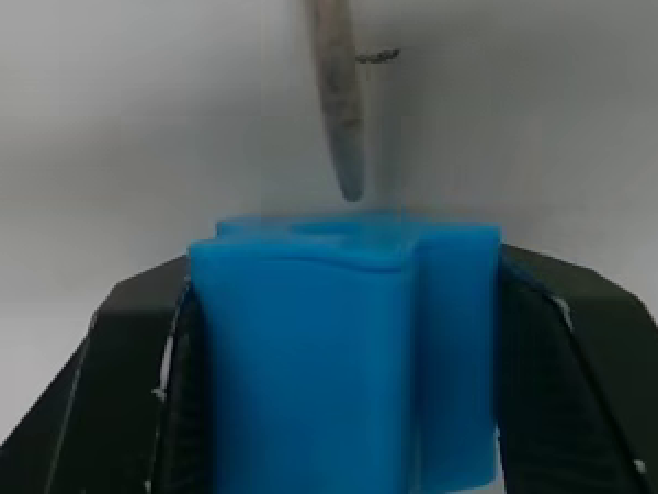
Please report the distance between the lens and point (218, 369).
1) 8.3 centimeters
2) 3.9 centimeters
1
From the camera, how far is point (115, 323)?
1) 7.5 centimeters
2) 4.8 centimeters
1
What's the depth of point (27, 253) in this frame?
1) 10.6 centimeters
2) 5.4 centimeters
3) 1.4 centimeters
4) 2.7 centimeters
1
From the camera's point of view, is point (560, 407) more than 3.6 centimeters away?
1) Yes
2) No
1
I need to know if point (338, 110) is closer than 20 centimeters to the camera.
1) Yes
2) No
1
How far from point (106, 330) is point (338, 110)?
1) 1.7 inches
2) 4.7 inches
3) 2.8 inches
1
